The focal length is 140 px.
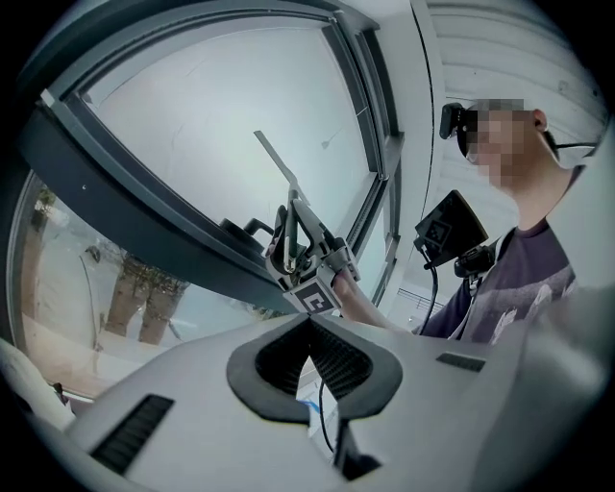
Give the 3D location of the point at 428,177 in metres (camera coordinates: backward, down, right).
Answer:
(-1.208, -0.712, 1.280)

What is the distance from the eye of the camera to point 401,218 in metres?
1.855

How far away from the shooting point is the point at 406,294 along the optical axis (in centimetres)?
315.8

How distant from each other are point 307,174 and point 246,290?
368 mm

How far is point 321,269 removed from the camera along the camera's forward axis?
19.6 centimetres

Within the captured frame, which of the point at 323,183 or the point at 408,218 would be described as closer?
the point at 323,183

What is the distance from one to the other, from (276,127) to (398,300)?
4055 mm

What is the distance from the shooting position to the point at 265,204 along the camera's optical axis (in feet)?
1.125

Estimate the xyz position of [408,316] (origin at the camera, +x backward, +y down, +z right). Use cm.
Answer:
(-288.0, 176.1, 243.5)

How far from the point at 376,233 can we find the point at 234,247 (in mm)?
1193

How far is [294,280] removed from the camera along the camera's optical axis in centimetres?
21.1

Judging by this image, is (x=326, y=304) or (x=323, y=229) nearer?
(x=326, y=304)

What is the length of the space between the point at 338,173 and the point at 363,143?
305 millimetres

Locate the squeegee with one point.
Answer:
(274, 159)

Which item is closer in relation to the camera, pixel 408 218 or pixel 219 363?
pixel 219 363

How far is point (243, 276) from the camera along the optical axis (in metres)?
0.276

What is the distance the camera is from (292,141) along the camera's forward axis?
0.348m

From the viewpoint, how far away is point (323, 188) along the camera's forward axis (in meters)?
0.507
